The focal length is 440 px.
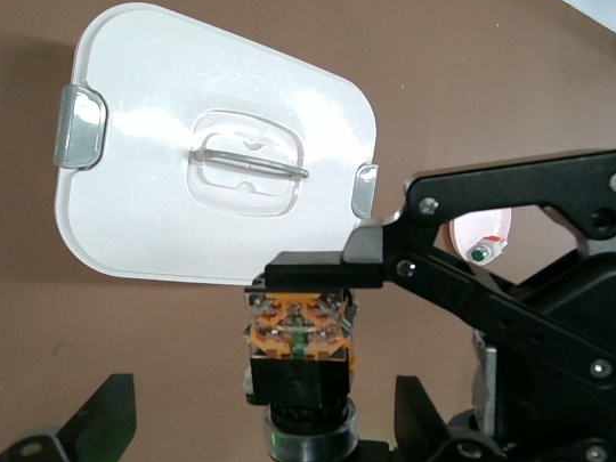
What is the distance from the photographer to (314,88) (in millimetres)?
468

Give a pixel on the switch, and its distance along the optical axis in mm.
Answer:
[301,349], 136 mm

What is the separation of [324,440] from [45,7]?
517 millimetres

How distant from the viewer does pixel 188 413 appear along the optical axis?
0.597 m

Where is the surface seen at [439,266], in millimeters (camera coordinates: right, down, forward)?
(36, 10, 123)

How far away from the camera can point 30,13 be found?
17.51 inches

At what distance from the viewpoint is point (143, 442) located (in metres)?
0.564

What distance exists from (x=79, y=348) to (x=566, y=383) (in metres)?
0.523

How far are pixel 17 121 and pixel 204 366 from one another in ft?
1.230

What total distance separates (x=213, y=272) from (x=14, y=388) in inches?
10.77

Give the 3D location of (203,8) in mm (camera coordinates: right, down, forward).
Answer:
(-131, -279, 547)

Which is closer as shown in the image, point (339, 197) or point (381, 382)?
point (339, 197)

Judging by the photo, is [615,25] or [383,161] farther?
[615,25]

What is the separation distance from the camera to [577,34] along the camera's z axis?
1055mm

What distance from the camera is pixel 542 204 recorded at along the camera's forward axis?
11.8 centimetres

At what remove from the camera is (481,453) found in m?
0.103

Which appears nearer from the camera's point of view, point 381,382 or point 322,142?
point 322,142

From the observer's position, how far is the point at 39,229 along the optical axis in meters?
0.472
